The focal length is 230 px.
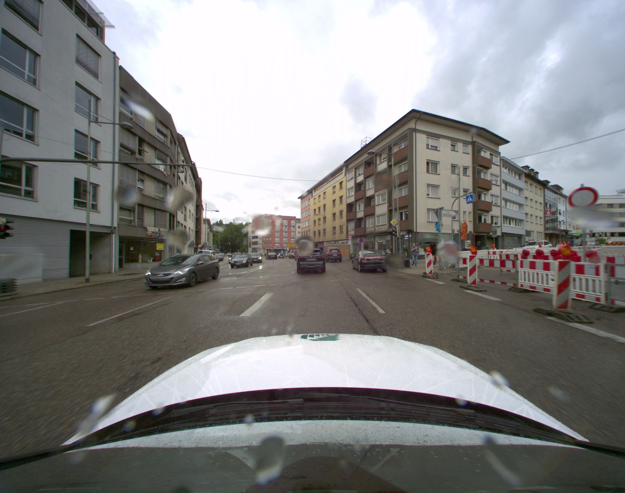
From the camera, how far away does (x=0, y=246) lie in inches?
440

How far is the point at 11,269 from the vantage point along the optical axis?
36.6ft

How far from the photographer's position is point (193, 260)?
1197 cm

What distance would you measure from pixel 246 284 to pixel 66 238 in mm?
12829

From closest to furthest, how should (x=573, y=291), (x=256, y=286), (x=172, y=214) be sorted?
(x=573, y=291)
(x=256, y=286)
(x=172, y=214)

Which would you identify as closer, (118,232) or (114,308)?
(114,308)

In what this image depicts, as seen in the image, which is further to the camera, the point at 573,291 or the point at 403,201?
the point at 403,201

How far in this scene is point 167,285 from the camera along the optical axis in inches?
386

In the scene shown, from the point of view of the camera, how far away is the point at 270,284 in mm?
10253

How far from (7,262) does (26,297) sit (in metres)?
4.21

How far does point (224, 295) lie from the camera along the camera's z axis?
7.88 meters

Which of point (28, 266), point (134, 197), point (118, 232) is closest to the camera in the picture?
point (28, 266)

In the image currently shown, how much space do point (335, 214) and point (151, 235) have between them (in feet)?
107

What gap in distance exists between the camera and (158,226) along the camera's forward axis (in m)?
22.8

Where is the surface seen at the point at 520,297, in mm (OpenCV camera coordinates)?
(5692, 1446, 6549)

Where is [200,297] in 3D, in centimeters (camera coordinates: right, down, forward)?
(-380, 170, 767)

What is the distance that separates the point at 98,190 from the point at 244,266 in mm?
12305

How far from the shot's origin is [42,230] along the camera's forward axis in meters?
12.9

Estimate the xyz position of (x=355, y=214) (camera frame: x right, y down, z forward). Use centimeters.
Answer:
(649, -506, 3895)

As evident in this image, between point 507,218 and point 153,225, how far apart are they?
46.7 m

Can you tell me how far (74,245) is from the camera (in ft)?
56.7

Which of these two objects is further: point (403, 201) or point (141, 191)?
point (403, 201)

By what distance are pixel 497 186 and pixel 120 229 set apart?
43.9m
